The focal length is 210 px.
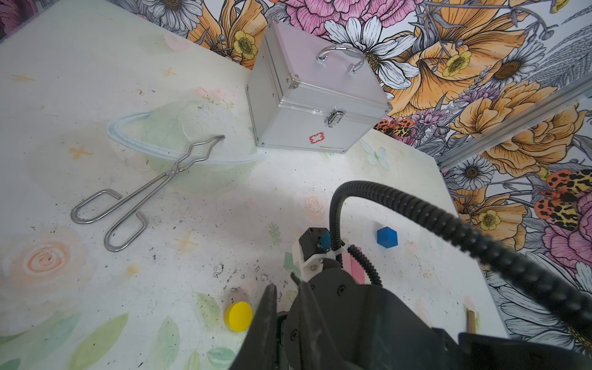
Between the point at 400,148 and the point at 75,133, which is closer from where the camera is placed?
the point at 75,133

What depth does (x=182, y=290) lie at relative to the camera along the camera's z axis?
0.886 ft

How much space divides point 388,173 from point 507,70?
15.02 inches

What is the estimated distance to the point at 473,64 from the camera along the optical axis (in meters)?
0.533

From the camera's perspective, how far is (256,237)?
1.135ft

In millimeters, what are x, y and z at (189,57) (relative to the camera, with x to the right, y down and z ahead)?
(-221, -251, 464)

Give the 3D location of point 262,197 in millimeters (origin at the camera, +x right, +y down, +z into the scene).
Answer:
(-48, 34, 386)

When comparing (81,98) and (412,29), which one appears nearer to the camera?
(81,98)

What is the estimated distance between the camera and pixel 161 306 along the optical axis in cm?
25.4

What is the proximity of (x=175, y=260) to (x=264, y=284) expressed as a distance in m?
0.130

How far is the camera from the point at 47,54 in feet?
1.078

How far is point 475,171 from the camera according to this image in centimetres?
75.0

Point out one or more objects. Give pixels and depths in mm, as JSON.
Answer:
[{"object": "blue block", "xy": [387, 236], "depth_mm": 448}, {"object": "table", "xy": [96, 80], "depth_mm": 346}]

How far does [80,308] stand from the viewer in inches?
8.80

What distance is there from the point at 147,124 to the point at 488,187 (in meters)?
0.993

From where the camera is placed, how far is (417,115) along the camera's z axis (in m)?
0.670

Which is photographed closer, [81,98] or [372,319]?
[372,319]

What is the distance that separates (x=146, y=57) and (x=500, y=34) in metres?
0.778
